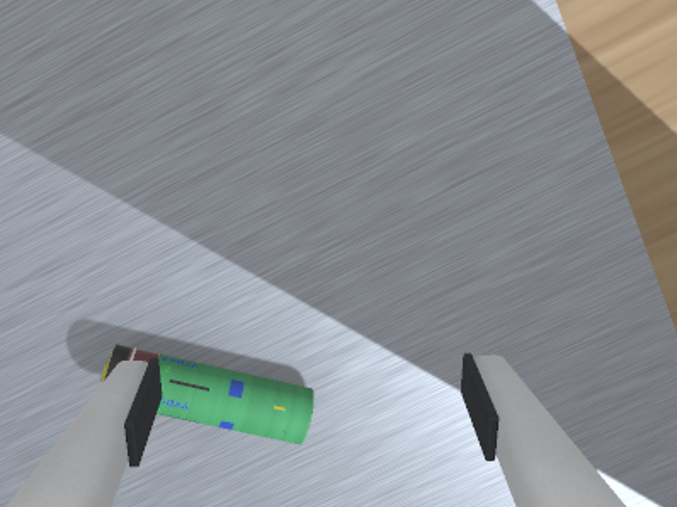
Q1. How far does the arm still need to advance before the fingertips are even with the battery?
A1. Depth-wise, along the approach, the battery lies in front of the fingers by 6.4 cm.

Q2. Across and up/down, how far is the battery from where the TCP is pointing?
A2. Along its own axes, the gripper should go toward the battery by 2.6 cm left and 4.8 cm down.

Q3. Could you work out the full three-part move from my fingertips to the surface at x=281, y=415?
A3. In the end effector's own frame, reaching the surface at x=281, y=415 takes a move of 0.9 cm left, 5.4 cm down and 6.4 cm forward.

